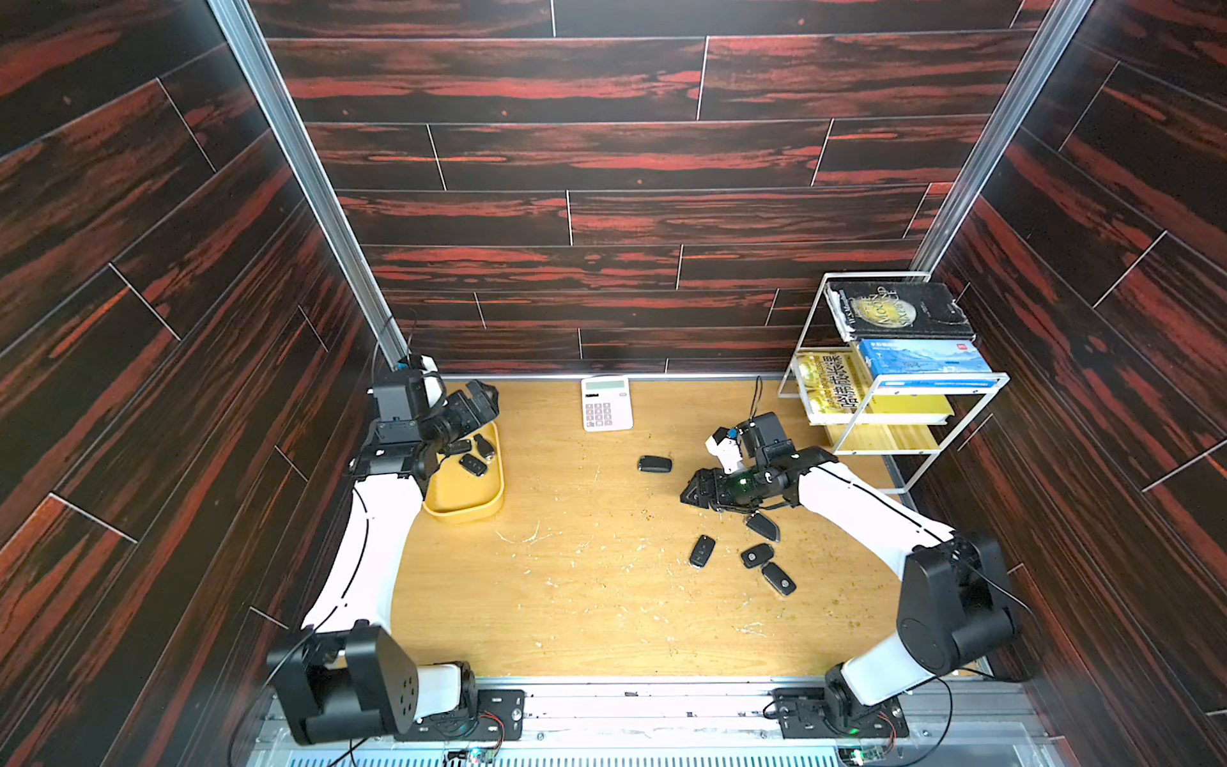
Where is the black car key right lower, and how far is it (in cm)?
(786, 586), 87.7 cm
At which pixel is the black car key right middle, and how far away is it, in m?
(753, 557), 0.911 m
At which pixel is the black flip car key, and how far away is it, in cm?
(468, 463), 104.4 cm
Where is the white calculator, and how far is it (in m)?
(606, 400), 1.161 m
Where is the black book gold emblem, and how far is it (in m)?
(863, 310), 0.854 m
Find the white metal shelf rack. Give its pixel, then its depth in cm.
(886, 365), 76.6 cm
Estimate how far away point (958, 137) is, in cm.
81.5
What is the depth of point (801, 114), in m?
0.774
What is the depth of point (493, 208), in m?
0.900
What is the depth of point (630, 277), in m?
1.013
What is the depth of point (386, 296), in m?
1.066
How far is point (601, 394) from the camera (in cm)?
117.7
